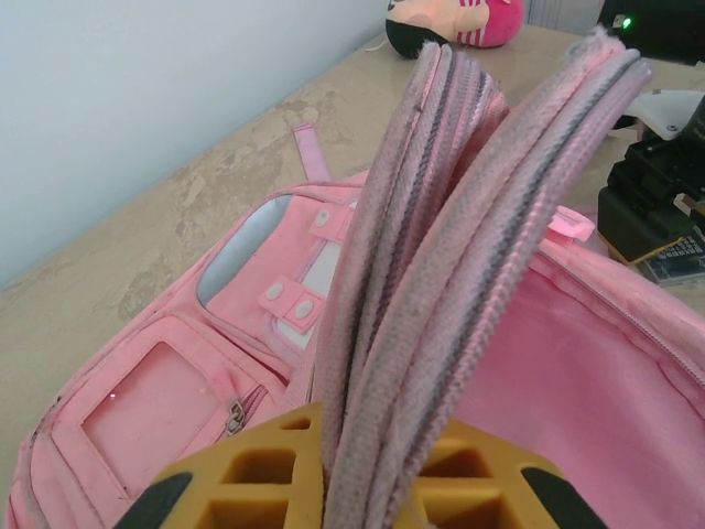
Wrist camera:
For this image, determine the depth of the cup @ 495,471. cup not visible
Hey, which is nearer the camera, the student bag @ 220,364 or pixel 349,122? the student bag @ 220,364
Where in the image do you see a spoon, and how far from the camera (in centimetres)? no spoon in this image
